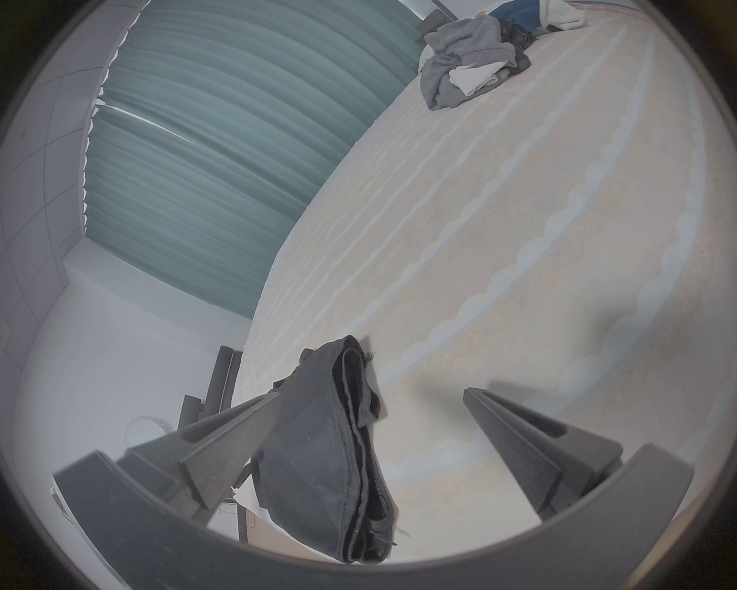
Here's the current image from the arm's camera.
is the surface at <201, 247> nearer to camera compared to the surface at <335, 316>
no
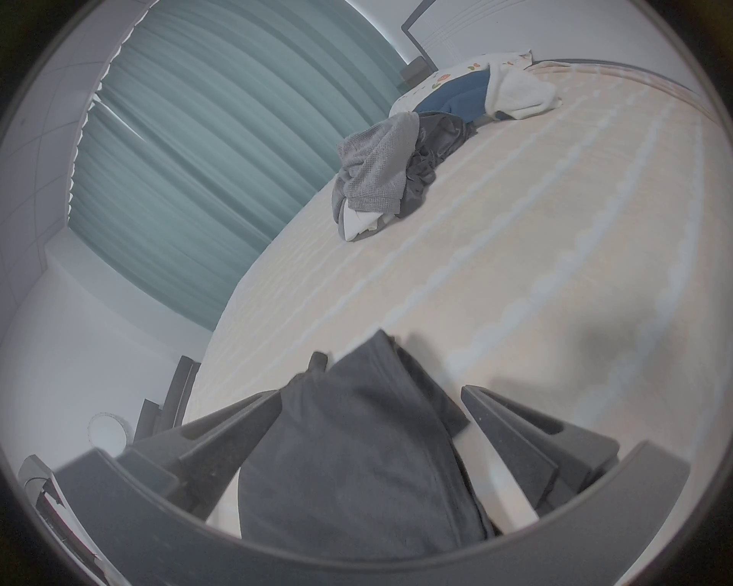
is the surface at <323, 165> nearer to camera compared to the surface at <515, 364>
no
